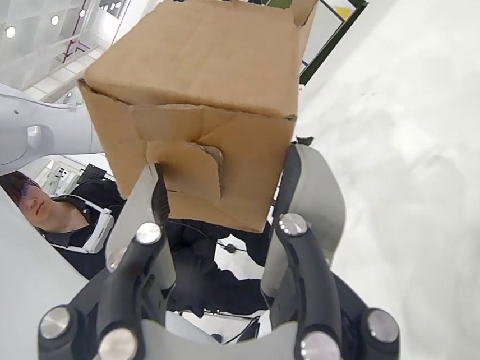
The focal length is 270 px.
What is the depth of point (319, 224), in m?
0.093
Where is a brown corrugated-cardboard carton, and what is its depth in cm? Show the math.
Position in the image: (197, 91)
Edge pixels: (84, 74), (296, 114)
Apparent size = sqrt((296 - 84)^2 + (114 - 74)^2) = 216 px
Actual size ≈ 8.3 cm
Distance = focal length * actual size / apparent size = 270 * 8.3 / 216 = 10.4 cm
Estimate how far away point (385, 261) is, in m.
0.308
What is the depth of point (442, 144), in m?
0.300
